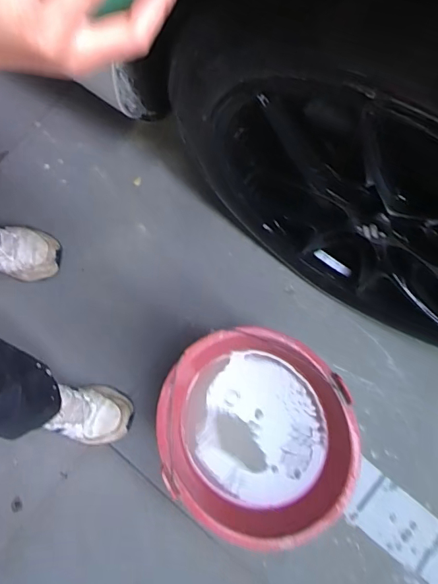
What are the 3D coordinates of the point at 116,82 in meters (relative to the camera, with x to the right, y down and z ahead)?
(-0.154, -0.316, 0.688)

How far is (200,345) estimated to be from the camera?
2.341 feet

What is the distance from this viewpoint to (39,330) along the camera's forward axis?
3.076ft

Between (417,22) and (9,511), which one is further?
(9,511)

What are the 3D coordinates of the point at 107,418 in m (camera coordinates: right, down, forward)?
(-0.205, 0.233, 0.841)

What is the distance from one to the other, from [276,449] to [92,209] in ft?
2.031

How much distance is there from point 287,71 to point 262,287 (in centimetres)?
53.7

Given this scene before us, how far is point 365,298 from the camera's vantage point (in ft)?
2.797

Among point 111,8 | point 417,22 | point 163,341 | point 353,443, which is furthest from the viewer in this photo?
point 163,341

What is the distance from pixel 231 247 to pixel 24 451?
0.593 metres

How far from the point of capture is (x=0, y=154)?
1015mm

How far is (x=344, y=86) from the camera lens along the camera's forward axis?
0.414m

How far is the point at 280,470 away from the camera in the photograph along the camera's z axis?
0.774 meters

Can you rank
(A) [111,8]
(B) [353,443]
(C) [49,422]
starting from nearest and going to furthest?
(A) [111,8]
(B) [353,443]
(C) [49,422]

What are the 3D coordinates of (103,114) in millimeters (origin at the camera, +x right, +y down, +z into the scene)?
(-259, -400, 1032)

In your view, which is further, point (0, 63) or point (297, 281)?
point (297, 281)

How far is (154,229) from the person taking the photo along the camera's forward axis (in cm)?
97.4

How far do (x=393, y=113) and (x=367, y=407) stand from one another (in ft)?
2.103

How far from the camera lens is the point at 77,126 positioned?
1034mm

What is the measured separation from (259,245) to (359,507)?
0.554m

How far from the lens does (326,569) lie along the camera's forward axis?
93.5 centimetres

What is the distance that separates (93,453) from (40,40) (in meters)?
0.804

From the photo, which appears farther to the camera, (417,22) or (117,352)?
(117,352)
